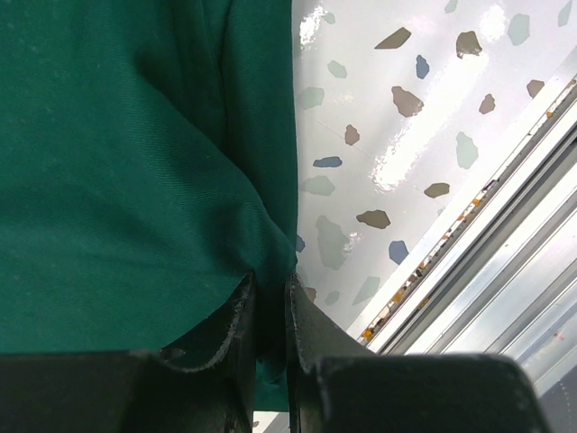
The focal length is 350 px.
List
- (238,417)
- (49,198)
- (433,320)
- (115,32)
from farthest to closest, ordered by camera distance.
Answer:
(433,320) > (49,198) > (115,32) > (238,417)

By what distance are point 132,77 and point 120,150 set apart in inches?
1.12

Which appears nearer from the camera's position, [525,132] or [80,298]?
[80,298]

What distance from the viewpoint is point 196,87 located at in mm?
150

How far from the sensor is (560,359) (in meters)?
0.22

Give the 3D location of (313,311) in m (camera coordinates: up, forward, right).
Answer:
(-0.026, 0.100, 0.005)

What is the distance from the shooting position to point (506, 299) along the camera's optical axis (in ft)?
0.70

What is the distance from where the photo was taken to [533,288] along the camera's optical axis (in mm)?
210

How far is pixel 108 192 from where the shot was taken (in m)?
0.15

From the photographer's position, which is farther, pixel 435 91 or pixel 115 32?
pixel 435 91

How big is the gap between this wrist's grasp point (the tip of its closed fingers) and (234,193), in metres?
0.04

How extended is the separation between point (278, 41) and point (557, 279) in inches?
8.15

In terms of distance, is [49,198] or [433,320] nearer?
[49,198]

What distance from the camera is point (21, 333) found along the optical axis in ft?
0.58

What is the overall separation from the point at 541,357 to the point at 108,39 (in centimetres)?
29.0

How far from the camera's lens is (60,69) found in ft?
0.48

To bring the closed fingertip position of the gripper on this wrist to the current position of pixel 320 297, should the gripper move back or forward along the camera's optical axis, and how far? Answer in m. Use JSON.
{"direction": "forward", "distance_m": 0.078}

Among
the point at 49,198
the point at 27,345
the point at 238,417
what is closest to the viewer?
the point at 238,417

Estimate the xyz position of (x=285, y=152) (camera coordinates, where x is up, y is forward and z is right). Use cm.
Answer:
(3.1, 16.4, -0.4)

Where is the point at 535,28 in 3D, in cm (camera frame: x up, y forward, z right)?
(9.6, 17.5, 12.1)

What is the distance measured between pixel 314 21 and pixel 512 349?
0.23 metres

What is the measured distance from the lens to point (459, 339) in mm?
225

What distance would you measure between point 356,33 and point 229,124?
8.7 centimetres

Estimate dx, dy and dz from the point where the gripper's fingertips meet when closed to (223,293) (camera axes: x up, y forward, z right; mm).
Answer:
(-8, 4, -23)

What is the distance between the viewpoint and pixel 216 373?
0.06 m

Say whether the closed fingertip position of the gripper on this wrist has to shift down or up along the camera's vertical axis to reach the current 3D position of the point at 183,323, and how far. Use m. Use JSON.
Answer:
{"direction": "down", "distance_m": 0.025}

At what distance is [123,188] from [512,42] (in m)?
0.20
